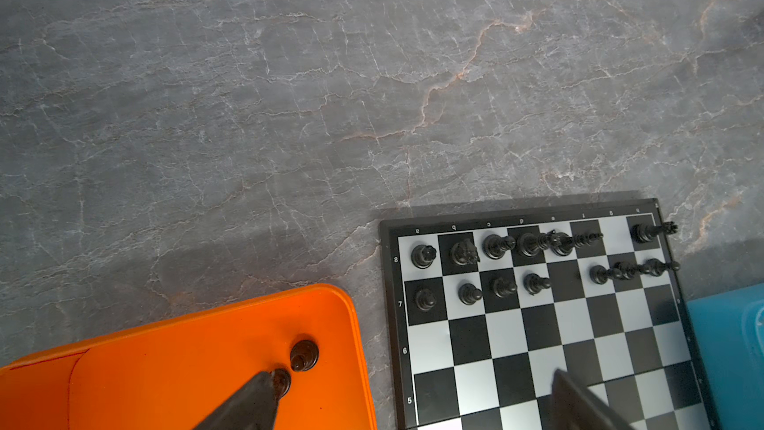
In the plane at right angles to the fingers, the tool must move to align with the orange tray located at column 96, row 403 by 203 mm to the left and 99 mm down.
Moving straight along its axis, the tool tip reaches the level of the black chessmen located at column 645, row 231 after 180 mm.
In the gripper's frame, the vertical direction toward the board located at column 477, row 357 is down.
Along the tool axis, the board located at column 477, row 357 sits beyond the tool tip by 99 mm.
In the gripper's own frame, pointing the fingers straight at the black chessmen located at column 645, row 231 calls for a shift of 221 mm to the right and 51 mm down.
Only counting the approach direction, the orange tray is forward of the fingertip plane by 62 mm.
